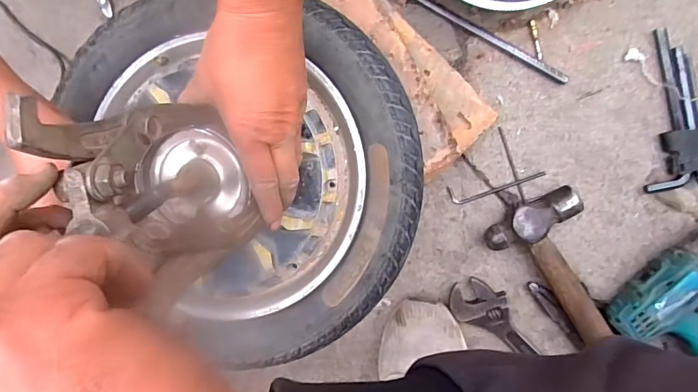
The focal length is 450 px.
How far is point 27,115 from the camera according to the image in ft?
0.654

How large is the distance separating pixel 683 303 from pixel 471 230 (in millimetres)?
222

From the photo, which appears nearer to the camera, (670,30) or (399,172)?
(399,172)

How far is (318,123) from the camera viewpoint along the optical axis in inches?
15.30

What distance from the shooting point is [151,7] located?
1.270ft

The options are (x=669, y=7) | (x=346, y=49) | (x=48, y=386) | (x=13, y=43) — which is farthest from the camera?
(x=13, y=43)

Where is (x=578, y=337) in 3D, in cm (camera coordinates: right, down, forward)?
(26.0, 15.9, 53.7)

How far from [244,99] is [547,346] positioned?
47.2 centimetres

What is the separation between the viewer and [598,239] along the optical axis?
535 millimetres

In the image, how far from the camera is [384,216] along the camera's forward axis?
39.0cm

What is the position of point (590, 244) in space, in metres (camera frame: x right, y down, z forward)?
(0.278, 0.054, 0.536)

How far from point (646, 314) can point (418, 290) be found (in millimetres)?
240

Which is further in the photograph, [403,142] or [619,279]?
[619,279]

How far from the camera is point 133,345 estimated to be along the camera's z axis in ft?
0.401

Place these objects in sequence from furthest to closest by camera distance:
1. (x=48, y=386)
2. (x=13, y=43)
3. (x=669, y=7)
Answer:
(x=13, y=43) → (x=669, y=7) → (x=48, y=386)

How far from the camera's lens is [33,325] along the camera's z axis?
0.110m

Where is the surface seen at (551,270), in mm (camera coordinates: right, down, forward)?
(222, 80, 512)

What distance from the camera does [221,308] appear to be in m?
0.414

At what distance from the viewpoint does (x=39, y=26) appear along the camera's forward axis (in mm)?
566

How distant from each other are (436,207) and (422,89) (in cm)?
16.6

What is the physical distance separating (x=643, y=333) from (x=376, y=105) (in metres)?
0.386

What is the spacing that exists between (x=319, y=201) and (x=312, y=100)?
9.6 cm

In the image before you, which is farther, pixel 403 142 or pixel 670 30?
pixel 670 30
